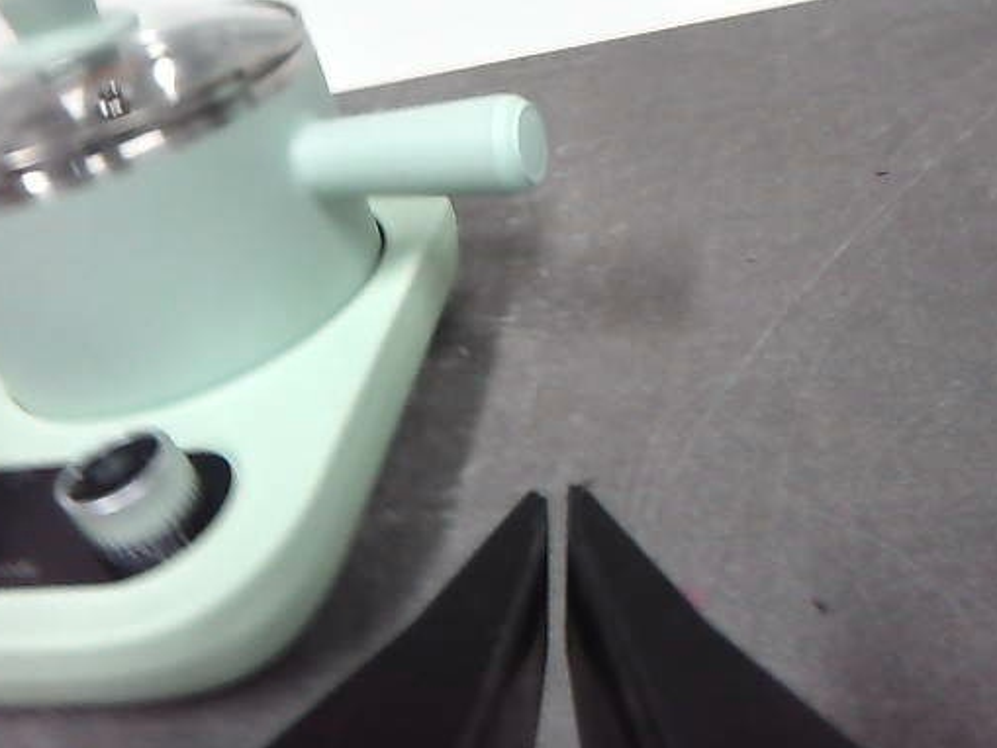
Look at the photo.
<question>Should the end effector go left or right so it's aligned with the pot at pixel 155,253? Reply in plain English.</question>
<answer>Going by the photo, left.</answer>
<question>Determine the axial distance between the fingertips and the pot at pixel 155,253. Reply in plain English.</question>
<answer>I'd say 15.9 centimeters.</answer>
